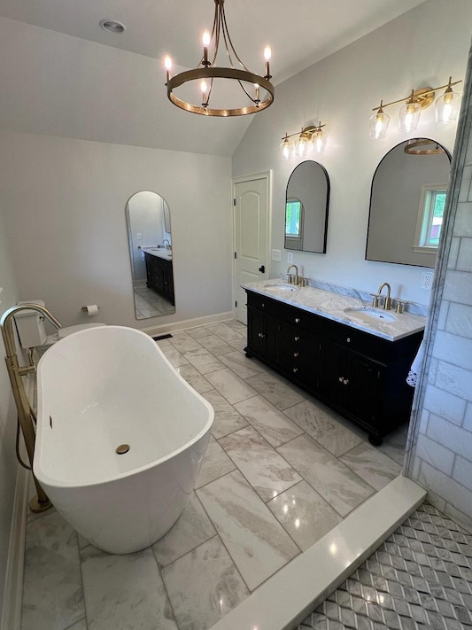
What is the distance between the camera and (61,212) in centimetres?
330

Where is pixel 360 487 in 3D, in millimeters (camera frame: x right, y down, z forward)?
(758, 1031, 1831)

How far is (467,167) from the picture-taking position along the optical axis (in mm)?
1283

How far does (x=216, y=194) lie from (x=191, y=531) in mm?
3767

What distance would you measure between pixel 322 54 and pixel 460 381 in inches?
110

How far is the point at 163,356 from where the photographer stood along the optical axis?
2.20 metres

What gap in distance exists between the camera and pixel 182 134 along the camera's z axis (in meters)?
3.46

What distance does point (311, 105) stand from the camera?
2.71 meters

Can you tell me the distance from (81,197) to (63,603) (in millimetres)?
3392

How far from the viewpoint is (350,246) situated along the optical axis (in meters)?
2.65

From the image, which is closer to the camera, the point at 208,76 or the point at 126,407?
the point at 208,76

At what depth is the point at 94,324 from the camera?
11.8 feet

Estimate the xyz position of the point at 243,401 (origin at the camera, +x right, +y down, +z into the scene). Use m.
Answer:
(0.07, 0.75, 2.68)

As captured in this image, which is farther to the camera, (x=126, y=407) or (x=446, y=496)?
(x=126, y=407)

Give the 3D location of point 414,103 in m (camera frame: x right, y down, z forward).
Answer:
(1.21, -1.44, 1.88)

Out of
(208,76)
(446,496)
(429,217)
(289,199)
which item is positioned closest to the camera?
(208,76)

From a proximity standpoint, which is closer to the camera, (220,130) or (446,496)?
(446,496)

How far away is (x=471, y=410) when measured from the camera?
4.79 ft

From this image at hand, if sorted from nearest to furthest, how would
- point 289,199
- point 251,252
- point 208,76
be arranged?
1. point 208,76
2. point 289,199
3. point 251,252

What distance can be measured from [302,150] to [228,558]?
321cm

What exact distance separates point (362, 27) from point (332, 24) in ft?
0.81

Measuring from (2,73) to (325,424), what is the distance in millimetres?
3861

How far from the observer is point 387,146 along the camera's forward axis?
2195mm
